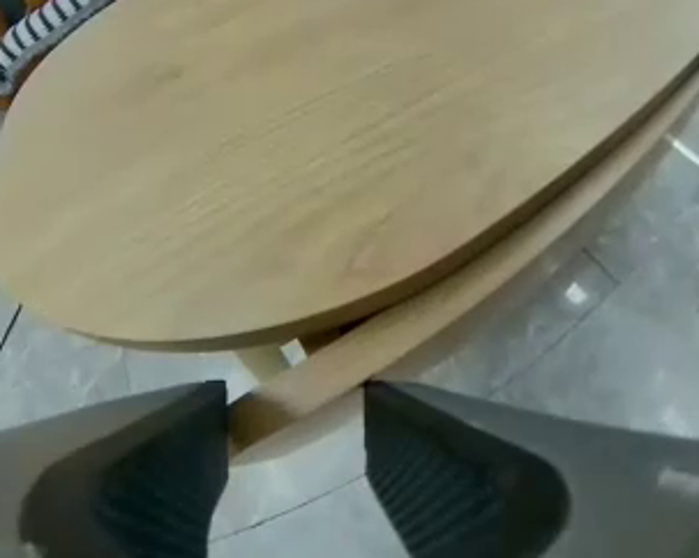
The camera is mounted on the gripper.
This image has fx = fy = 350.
Compute the depth of the surface at (596, 344) in camera coordinates. I need it in centimetres. Format: JSON
=> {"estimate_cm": 48.8}
Compute the depth of the drawer at (423, 303) in camera coordinates. I need it in centimetres. Format: JSON
=> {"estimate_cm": 10.5}
Compute the depth of the surface at (347, 356) in camera coordinates. I need it in centimetres. Format: JSON
=> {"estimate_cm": 10.0}
Compute the depth of the surface at (570, 210) in camera coordinates. I need it in centimetres. Format: JSON
=> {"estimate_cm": 11.7}
